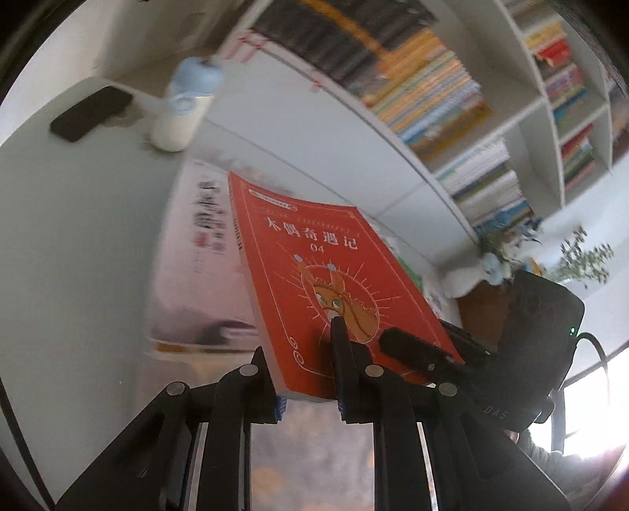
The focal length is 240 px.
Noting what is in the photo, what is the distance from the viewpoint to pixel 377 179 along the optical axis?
1.598ft

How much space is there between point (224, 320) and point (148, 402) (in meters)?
0.103

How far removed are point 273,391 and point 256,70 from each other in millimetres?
416

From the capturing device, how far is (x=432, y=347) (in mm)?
134

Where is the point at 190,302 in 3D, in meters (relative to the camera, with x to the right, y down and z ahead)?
(-0.096, 0.032, 0.173)

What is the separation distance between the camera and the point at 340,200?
0.518m

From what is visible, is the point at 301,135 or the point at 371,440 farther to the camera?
the point at 301,135

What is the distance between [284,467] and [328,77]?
0.530 m

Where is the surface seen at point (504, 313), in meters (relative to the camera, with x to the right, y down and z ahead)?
(0.649, 0.177, 0.611)

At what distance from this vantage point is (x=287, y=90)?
325mm

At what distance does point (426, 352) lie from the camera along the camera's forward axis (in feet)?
0.434

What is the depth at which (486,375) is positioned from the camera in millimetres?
112

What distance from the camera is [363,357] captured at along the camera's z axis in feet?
0.290

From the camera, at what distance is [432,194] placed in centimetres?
51.5

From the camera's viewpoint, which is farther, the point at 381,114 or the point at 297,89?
the point at 381,114

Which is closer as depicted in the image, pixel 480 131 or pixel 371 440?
pixel 371 440

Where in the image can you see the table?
[79,236]

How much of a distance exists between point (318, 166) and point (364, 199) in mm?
142
